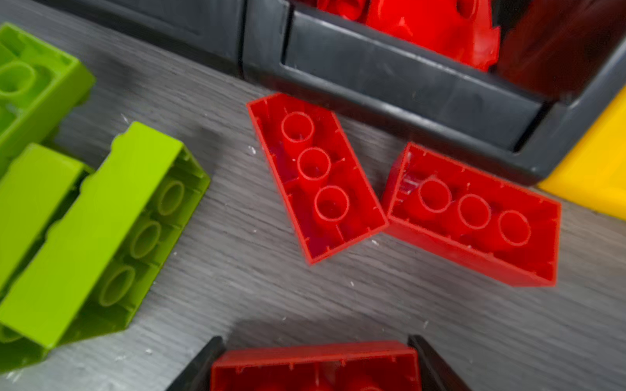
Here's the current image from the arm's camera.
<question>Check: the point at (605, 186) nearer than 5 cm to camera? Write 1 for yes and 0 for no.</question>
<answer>0</answer>
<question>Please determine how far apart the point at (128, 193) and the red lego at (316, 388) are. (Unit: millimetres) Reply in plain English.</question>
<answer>A straight line from the point at (128, 193) to the red lego at (316, 388) would be 81 mm long.</answer>
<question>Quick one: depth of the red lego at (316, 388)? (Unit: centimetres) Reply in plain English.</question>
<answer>The z-distance from the camera to the red lego at (316, 388) is 7.9 cm.</answer>
